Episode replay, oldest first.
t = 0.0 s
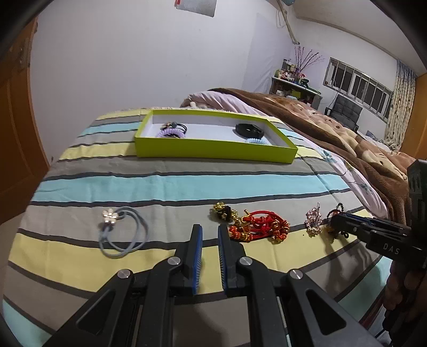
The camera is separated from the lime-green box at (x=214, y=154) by 25 cm.
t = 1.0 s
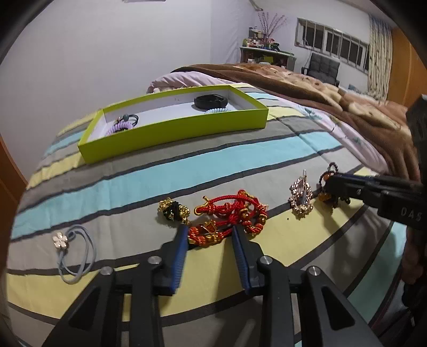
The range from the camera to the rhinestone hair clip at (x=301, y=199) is 15 cm.
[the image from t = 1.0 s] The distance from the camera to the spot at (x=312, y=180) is 17 cm.
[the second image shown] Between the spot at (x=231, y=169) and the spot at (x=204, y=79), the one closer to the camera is the spot at (x=231, y=169).
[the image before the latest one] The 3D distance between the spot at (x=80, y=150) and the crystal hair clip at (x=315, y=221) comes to 41 cm.
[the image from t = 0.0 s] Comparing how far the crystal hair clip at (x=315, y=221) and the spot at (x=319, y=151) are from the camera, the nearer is the crystal hair clip at (x=315, y=221).
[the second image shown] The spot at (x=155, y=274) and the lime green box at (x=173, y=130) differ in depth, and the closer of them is the spot at (x=155, y=274).
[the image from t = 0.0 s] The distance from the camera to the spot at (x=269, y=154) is 27 cm.
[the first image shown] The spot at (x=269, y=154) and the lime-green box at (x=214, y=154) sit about 10 cm from each other.
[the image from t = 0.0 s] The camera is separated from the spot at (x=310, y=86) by 190 cm.
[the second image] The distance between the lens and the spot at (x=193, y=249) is 12 cm.
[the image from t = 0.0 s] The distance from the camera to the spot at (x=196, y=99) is 70 cm.
